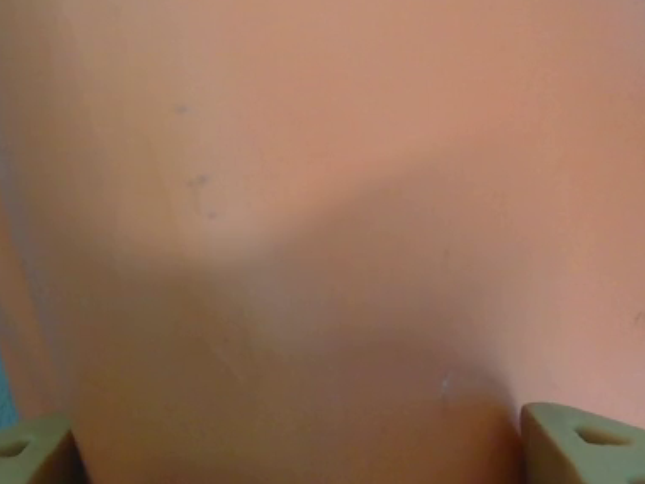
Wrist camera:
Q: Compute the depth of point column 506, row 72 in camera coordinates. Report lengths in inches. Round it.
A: About 4 in.
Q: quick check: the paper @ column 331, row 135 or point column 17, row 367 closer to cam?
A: The paper @ column 331, row 135, by the look of it.
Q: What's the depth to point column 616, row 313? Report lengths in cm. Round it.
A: 11 cm, roughly.
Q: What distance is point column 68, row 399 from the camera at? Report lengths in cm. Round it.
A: The camera is 7 cm from point column 68, row 399.
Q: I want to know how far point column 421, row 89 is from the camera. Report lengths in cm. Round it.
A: Looks like 9 cm.
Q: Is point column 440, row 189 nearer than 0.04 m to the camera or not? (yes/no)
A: No.
